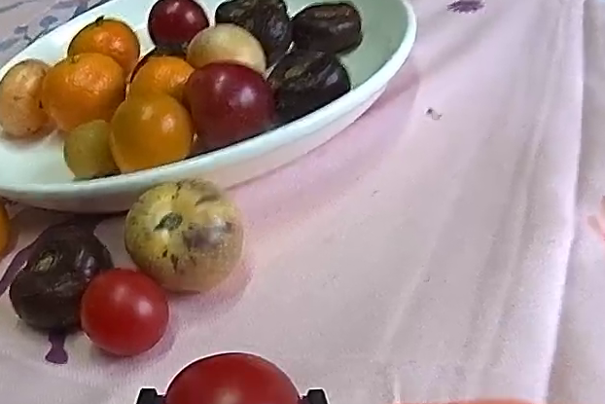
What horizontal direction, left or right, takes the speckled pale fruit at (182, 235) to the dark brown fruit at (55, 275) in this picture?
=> left
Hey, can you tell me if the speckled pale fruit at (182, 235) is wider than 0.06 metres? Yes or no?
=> no
